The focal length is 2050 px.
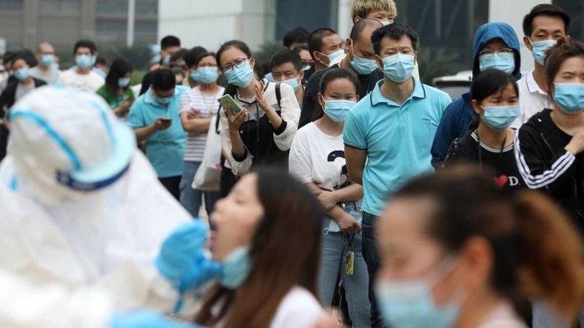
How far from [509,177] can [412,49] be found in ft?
5.94

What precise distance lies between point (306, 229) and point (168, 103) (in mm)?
12748

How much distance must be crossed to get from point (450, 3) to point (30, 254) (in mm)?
35845

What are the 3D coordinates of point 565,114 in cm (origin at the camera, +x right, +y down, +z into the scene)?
(134, -24, 1011)

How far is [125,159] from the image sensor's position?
18.5ft

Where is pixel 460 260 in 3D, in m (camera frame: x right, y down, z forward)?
(0.40, 0.23, 4.82)

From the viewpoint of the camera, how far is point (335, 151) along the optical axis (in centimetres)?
1230

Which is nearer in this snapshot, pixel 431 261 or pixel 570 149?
pixel 431 261

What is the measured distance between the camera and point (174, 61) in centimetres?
2433

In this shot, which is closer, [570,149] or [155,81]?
[570,149]

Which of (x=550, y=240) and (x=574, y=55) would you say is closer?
(x=550, y=240)

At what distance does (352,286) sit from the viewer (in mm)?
12152

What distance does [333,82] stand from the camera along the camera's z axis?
1246 cm

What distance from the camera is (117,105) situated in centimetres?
2075

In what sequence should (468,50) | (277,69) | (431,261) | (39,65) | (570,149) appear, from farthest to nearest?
1. (468,50)
2. (39,65)
3. (277,69)
4. (570,149)
5. (431,261)

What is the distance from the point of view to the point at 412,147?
11468mm

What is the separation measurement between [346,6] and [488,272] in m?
37.8

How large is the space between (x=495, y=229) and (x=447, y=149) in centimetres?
606

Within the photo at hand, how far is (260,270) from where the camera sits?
596cm

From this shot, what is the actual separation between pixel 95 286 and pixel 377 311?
584cm

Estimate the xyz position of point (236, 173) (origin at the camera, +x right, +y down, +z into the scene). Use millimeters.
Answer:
(-376, 67, 14017)

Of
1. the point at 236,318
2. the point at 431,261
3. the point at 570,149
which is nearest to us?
the point at 431,261

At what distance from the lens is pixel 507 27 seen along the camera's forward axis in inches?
454
